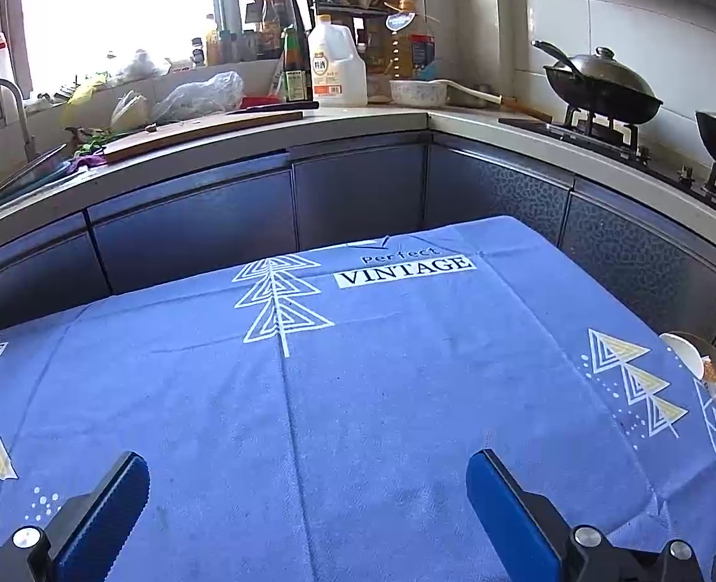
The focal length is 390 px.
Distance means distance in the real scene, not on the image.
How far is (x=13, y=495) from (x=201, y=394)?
0.635 ft

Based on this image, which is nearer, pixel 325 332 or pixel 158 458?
pixel 158 458

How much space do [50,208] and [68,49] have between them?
0.770m

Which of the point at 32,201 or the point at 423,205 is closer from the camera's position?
the point at 32,201

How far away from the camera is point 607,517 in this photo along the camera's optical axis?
199 mm

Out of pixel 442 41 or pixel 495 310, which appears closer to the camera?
pixel 495 310

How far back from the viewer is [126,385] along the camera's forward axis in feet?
0.984

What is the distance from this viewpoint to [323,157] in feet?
2.487

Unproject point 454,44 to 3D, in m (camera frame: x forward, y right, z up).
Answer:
(1.115, 0.353, 0.847)

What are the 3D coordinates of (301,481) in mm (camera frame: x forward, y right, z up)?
(232, -35, -125)

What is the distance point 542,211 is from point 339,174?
0.427m

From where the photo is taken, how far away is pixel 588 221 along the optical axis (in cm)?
64.6

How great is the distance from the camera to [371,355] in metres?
0.336

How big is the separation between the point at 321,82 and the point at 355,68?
0.097m

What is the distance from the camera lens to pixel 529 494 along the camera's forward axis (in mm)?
83

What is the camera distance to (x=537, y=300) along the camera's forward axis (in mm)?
405

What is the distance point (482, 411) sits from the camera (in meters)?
0.283

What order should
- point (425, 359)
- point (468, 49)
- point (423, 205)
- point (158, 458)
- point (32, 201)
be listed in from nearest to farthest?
point (158, 458), point (425, 359), point (32, 201), point (423, 205), point (468, 49)

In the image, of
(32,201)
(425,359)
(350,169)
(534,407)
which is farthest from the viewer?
(350,169)

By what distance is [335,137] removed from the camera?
749 millimetres

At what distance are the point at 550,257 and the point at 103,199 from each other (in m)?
0.667

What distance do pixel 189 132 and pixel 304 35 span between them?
544mm

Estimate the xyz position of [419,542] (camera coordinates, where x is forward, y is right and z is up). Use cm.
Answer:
(19.7, 4.2, -14.9)
